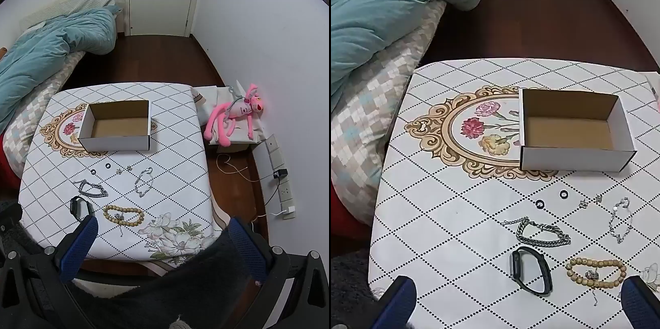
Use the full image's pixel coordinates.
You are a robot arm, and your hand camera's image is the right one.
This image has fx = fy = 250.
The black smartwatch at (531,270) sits 32.9 cm from the camera.
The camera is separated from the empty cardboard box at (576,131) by 43.8 cm.
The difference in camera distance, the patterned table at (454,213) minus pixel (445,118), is -9.3 cm.
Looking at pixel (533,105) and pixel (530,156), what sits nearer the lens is pixel (530,156).
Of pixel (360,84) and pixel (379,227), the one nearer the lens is pixel (379,227).
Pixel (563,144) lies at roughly 42.6 cm from the camera.
